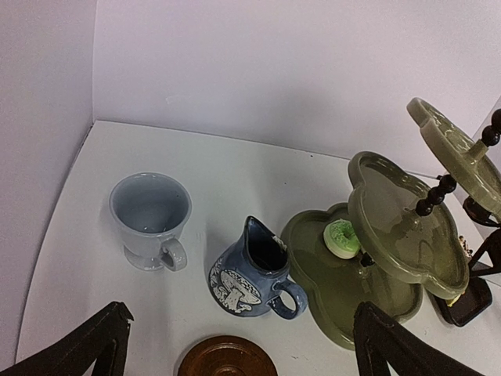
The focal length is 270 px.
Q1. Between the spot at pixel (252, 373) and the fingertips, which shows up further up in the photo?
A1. The fingertips.

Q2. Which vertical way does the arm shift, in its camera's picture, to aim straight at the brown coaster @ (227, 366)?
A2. down

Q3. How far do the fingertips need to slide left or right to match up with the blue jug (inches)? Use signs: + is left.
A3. -0.5

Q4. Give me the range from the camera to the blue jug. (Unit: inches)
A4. 10.3

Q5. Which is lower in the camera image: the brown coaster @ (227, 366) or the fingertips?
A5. The brown coaster @ (227, 366).

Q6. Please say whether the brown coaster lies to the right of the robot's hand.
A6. No.

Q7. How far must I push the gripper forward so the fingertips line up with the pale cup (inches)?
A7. 7.9

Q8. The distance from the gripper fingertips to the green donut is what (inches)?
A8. 13.5

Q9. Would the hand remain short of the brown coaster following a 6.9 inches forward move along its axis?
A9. No.

